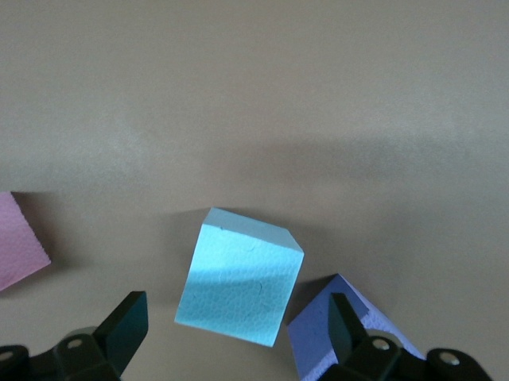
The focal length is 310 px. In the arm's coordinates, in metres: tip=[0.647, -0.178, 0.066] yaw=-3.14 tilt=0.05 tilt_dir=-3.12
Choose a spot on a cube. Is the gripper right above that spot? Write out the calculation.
Cube: pixel (239, 278)
Spot straight below the gripper: (237, 302)
Offset right in the picture ~ 0.001 m
Offset up in the picture ~ 0.014 m
Picture right, in the arm's axes = (cos(yaw), sin(yaw)) = (cos(-3.14), sin(-3.14)) = (-1.000, -0.002)
Picture up, in the arm's axes = (-sin(yaw), cos(yaw)) = (0.002, -1.000)
Move = offset right * picture right + offset up * picture up = 0.001 * (-1.000, -0.002) + 0.014 * (0.002, -1.000) = (-0.001, -0.014) m
Target = tip + move = (0.647, -0.178) + (-0.001, -0.014) = (0.646, -0.192) m
Length of the move = sqrt((-0.001)**2 + (-0.014)**2) = 0.014 m
Lined up (within 0.02 m)? 0.014 < 0.02, so yes
